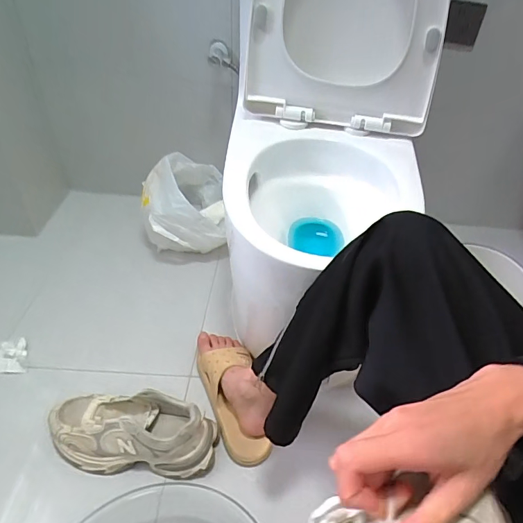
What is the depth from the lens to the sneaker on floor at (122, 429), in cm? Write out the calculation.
Edges: (49, 428), (218, 437)
Real span parallel to the image plane ≈ 29.2 cm
Span in pixels = √((218 − 49)² + (437 − 428)²) = 169 px
Focal length ≈ 430 px
Distance = focal length × real span ÷ span in pixels = 430 × 29.2 ÷ 169 = 74.3 cm
